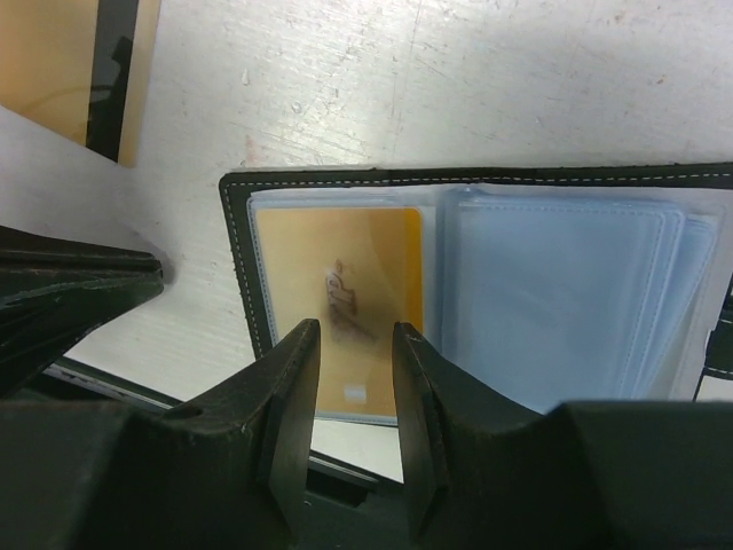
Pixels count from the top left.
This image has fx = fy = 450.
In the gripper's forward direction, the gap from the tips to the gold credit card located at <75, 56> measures 6 centimetres.
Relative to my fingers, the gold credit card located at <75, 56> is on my left.
